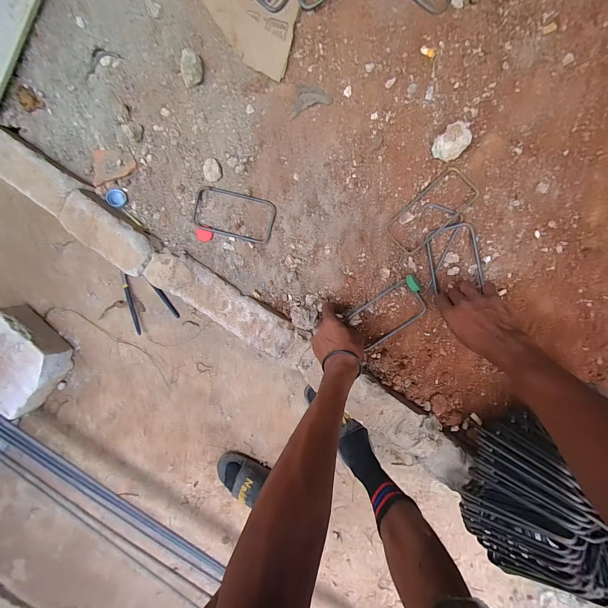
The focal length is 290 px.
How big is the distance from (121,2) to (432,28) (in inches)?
20.19

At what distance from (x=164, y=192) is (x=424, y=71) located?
0.484 meters

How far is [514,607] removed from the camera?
0.778 meters

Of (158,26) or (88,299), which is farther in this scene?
(88,299)

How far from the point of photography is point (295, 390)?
2.395ft

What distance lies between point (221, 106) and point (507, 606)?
138.7 centimetres

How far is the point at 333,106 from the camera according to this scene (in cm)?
48.1

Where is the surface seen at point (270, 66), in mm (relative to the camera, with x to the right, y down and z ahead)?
(-56, -396, 475)

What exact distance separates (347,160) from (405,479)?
77.0cm

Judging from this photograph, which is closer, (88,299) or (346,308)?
(346,308)

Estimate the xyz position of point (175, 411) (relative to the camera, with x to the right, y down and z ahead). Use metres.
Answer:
(-0.350, 0.291, 0.775)

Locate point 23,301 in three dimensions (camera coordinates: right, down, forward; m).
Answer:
(-0.733, -0.007, 0.746)

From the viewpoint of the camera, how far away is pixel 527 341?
0.349m

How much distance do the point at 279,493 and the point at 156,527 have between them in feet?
2.850

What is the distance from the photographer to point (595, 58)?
0.441 meters

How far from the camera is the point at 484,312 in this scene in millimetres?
399

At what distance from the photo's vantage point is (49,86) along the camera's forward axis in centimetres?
49.7

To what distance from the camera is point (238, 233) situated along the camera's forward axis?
0.519 meters

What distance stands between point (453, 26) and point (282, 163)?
0.336 m

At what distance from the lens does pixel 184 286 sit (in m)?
0.511
